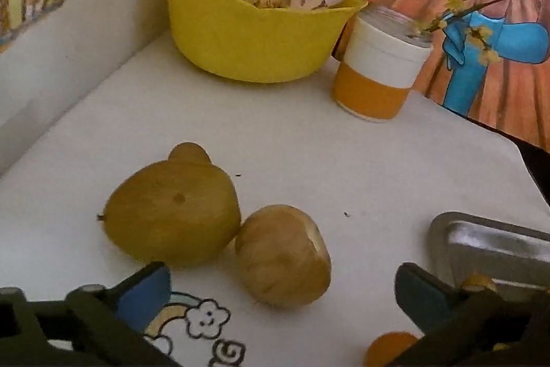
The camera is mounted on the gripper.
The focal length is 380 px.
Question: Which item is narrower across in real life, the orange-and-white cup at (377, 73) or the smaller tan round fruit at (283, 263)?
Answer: smaller tan round fruit

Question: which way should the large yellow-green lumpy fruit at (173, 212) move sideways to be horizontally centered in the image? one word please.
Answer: right

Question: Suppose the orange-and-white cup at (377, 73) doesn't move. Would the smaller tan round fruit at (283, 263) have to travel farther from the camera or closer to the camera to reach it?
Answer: farther

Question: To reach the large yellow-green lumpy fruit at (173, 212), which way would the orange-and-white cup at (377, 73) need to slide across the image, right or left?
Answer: left

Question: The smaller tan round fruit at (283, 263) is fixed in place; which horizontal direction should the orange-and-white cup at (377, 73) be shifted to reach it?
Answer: left

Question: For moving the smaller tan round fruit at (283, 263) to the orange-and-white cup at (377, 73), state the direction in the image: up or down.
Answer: up

